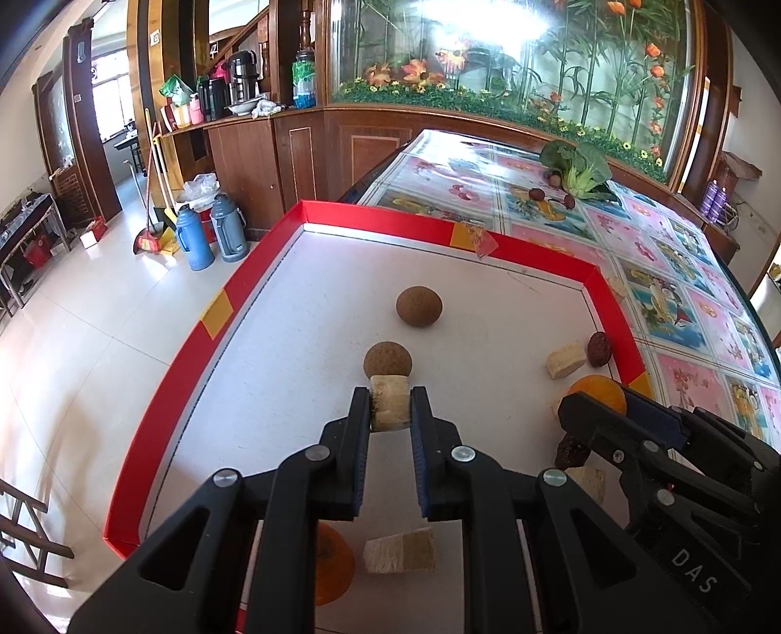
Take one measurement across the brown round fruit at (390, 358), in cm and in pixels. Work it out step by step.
Actual size ≈ 2.3 cm
Edges: (364, 360), (411, 358)
Size in the image = √((411 − 364)² + (360 − 358)²) = 47 px
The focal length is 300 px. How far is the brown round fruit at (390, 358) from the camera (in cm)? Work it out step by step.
Depth = focal length × actual size / size in the image = 300 × 2.3 / 47 = 14.7 cm
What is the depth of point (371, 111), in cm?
107.8
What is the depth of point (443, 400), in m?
0.147
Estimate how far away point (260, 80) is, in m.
1.086
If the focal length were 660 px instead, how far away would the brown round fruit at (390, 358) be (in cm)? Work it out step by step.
Depth = focal length × actual size / size in the image = 660 × 2.3 / 47 = 32.3 cm
